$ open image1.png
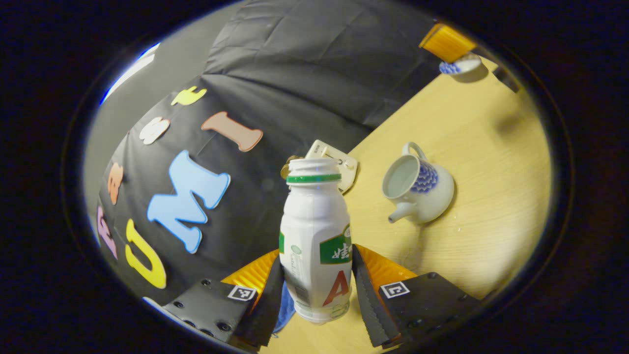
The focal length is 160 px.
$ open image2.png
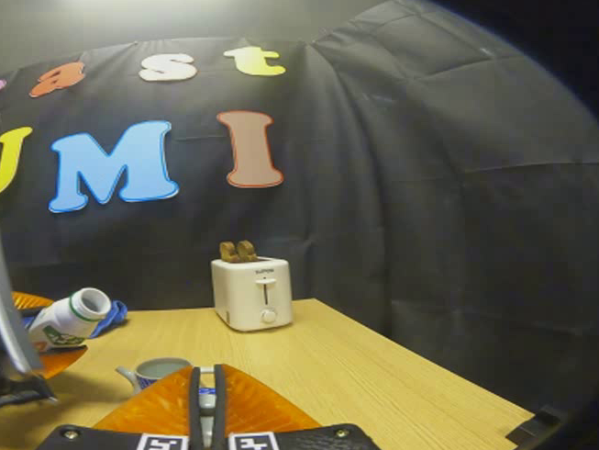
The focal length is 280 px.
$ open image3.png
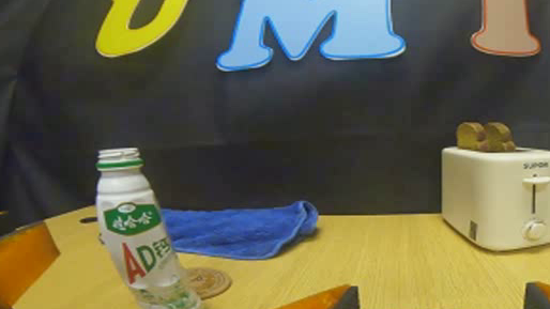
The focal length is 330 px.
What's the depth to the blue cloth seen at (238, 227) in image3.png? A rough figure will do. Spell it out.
five hundred seven millimetres
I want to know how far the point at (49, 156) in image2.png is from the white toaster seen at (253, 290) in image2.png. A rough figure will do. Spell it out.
seven hundred six millimetres
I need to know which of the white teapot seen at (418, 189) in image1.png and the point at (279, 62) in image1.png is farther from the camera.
the point at (279, 62) in image1.png
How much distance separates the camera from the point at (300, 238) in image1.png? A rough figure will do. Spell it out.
ninety-two millimetres
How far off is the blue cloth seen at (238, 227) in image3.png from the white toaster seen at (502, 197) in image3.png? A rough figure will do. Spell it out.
three hundred ninety-five millimetres
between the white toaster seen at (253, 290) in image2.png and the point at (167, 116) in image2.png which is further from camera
the point at (167, 116) in image2.png
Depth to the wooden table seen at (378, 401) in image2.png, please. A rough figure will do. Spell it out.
two hundred forty-nine millimetres
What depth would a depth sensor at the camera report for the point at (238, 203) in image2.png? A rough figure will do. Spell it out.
seven hundred twenty-three millimetres
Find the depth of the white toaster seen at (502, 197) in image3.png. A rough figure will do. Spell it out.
three hundred twenty-seven millimetres
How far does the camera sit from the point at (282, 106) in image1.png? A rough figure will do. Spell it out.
seven hundred twenty-six millimetres
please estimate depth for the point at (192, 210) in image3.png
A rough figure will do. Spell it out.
seven hundred twenty-three millimetres
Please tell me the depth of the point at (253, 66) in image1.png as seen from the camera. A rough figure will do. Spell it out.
six hundred twenty-two millimetres
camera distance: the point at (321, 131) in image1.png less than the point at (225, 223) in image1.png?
no
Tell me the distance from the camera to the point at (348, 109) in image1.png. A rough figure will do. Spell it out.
seven hundred six millimetres
